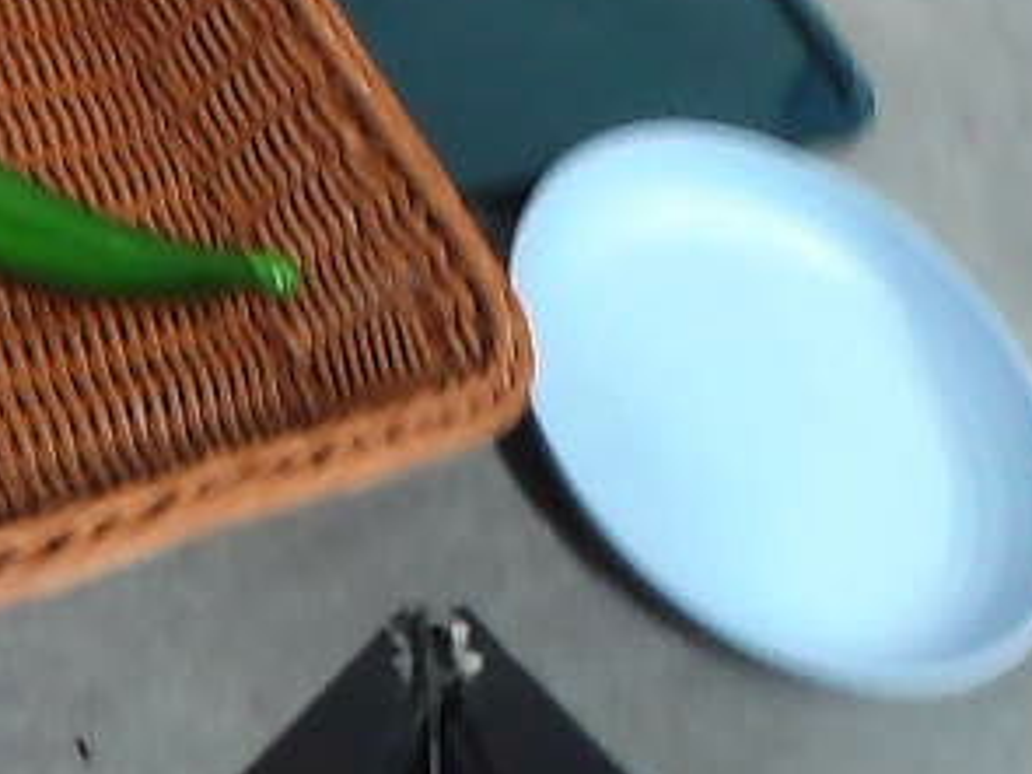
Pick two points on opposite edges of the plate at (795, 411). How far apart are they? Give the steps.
Physical span: about 19.7 cm
Edge pixels: (558, 161), (1017, 662)
Apparent span = sqrt((1017 - 558)^2 + (662 - 161)^2) = 679 px
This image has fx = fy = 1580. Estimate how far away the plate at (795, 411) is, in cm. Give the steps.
Depth = focal length * physical span / apparent span = 1580 * 19.7 / 679 = 45.8 cm
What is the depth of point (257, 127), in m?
0.44
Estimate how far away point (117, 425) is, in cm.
38.9
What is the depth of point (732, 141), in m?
0.53
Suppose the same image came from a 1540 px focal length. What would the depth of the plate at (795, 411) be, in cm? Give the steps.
Depth = focal length * physical span / apparent span = 1540 * 19.7 / 679 = 44.7 cm
